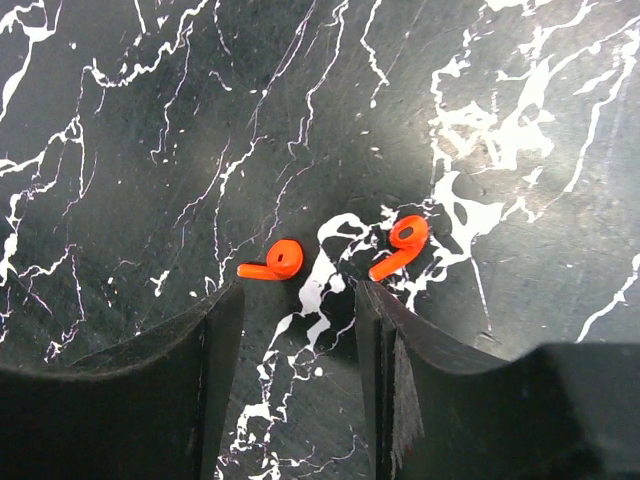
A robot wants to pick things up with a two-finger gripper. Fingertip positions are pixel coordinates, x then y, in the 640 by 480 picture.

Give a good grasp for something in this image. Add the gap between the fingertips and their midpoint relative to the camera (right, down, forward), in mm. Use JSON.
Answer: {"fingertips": [[364, 218], [450, 263]], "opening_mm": 38, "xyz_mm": [35, -1, 159]}

